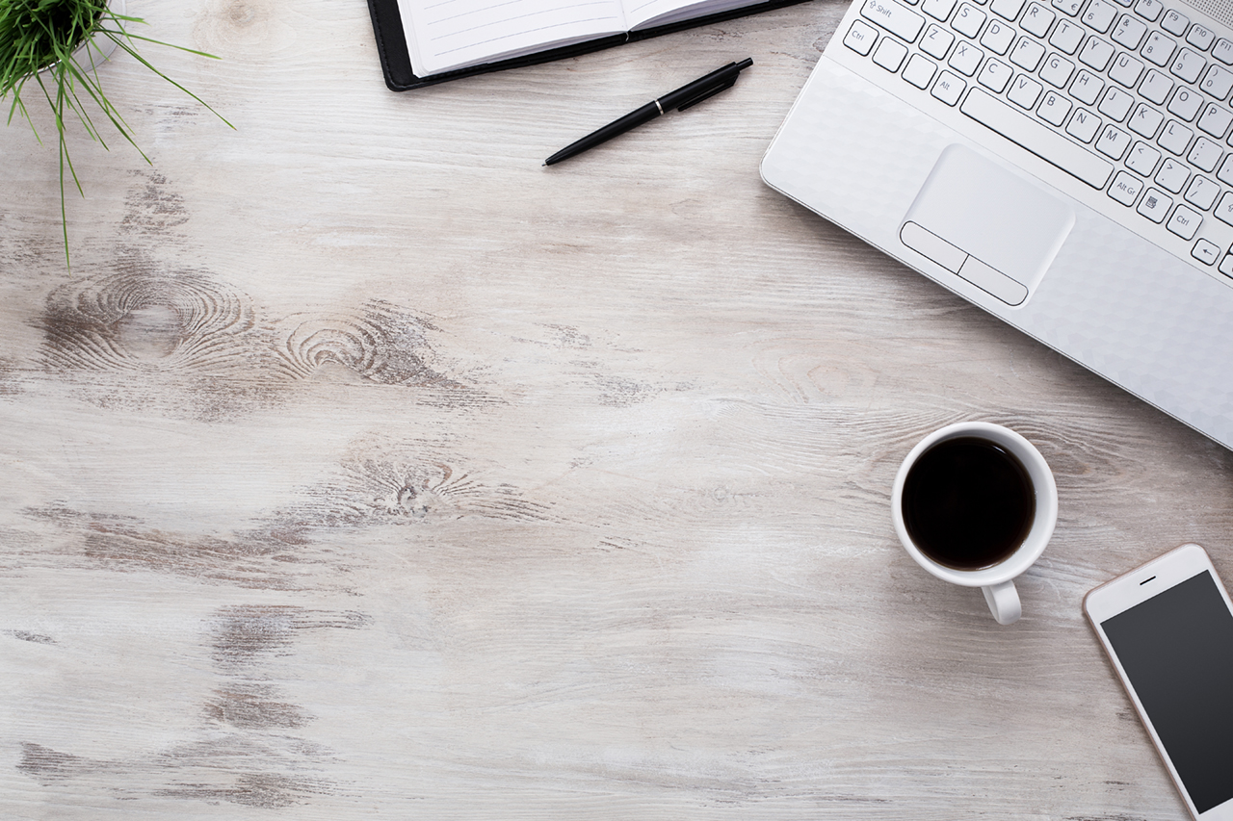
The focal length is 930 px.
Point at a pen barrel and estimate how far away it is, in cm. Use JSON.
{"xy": [607, 132], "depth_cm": 54.3}
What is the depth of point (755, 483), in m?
0.555
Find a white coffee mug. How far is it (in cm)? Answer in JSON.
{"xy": [1029, 545], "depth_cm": 50.5}
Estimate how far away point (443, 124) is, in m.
0.553
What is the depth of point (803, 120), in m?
0.522
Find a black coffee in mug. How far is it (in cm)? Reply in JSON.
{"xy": [968, 503], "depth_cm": 53.3}
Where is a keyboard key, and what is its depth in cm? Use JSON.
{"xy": [1037, 139], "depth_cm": 51.3}
